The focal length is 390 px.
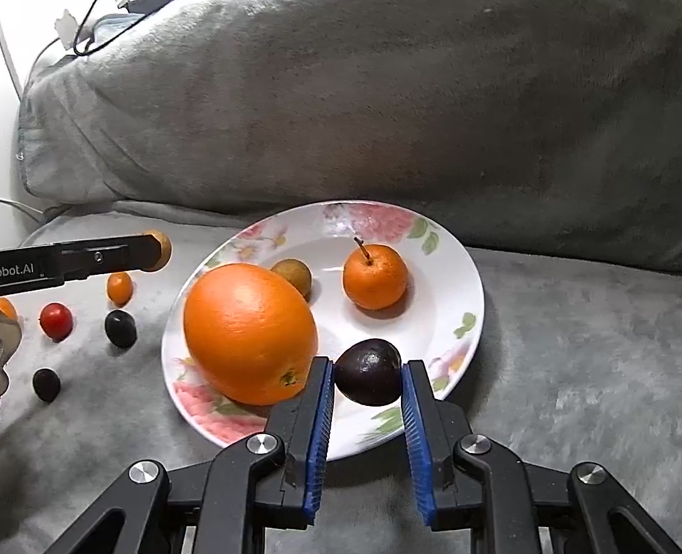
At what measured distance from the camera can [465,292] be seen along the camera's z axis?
0.632 ft

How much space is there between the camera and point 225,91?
0.232 meters

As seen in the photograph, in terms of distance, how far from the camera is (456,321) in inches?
7.28

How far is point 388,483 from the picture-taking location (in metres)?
0.155

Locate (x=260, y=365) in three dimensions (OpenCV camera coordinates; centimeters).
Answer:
(-3.4, 3.7, 15.8)

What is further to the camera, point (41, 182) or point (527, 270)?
point (41, 182)

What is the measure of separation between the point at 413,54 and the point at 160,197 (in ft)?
0.974

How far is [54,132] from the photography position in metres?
0.374

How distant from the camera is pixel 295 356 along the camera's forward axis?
0.545ft

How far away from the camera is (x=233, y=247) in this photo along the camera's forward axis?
261mm

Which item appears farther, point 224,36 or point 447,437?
point 224,36

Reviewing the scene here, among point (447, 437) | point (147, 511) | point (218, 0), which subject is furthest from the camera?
point (218, 0)

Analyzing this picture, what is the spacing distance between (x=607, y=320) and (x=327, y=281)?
17.7 centimetres

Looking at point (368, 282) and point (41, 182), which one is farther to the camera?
point (41, 182)

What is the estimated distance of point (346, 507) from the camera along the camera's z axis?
0.494 feet

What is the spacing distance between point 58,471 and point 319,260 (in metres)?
0.234

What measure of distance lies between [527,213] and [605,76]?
4.03 inches

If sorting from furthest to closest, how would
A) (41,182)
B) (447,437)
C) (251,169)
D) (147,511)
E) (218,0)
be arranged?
(41,182) > (251,169) > (218,0) > (447,437) > (147,511)

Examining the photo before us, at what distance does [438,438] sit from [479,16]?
192 mm

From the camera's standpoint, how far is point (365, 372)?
118 mm

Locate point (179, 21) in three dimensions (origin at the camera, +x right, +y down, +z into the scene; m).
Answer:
(-0.120, -0.183, 0.217)

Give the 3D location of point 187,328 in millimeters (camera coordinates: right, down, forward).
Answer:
(-74, 25, 176)

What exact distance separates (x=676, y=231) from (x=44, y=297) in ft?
1.806
